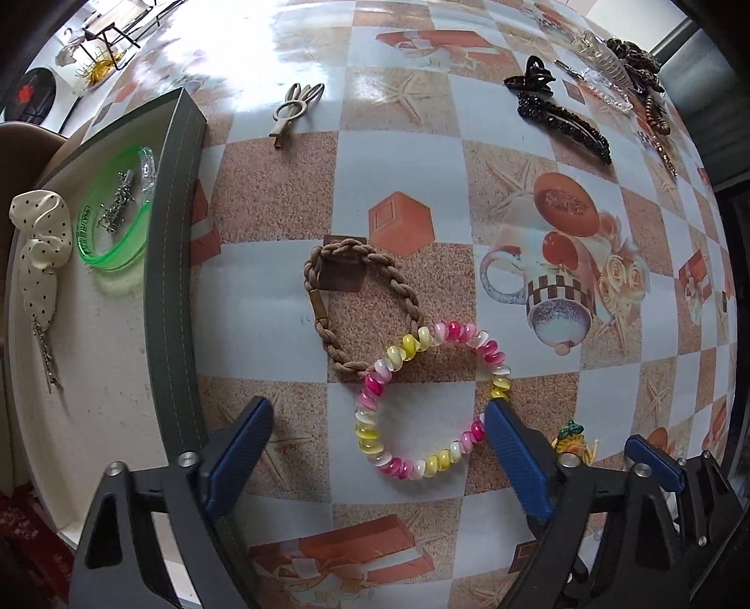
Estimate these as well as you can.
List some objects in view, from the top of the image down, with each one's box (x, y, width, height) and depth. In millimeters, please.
- beige hair clip: [269, 83, 55, 66], 128 mm
- brown braided bracelet: [304, 238, 117, 140], 124 mm
- colorful beaded bracelet: [354, 321, 157, 159], 112 mm
- yellow pineapple hair clip: [550, 419, 49, 46], 124 mm

